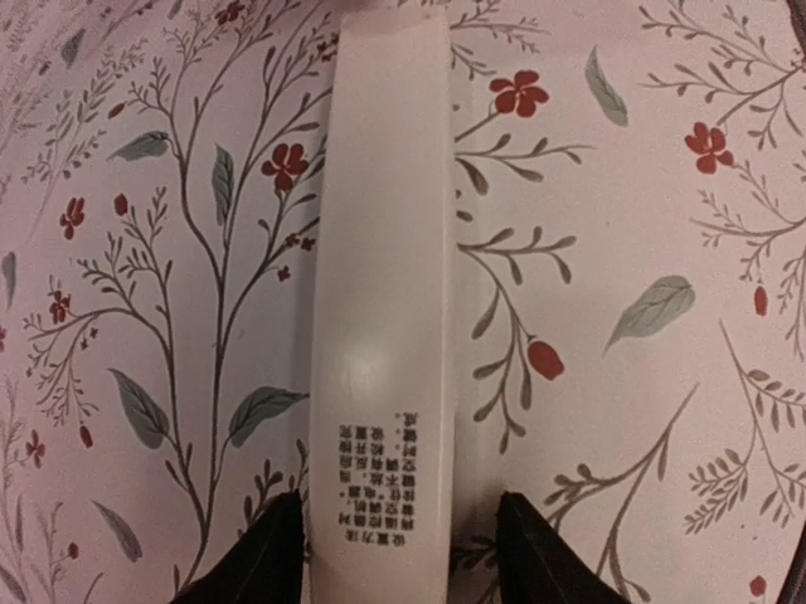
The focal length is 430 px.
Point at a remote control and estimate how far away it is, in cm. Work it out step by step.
Pixel: (384, 252)
Edge pixels: (313, 306), (452, 306)
Apparent span = 452 − 313 = 139 px
Actual span ≈ 2.7 cm
Depth = focal length × actual span / apparent span = 430 × 2.7 / 139 = 8.4 cm
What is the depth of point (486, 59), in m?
0.119
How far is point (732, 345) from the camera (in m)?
0.093
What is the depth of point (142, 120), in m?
0.137
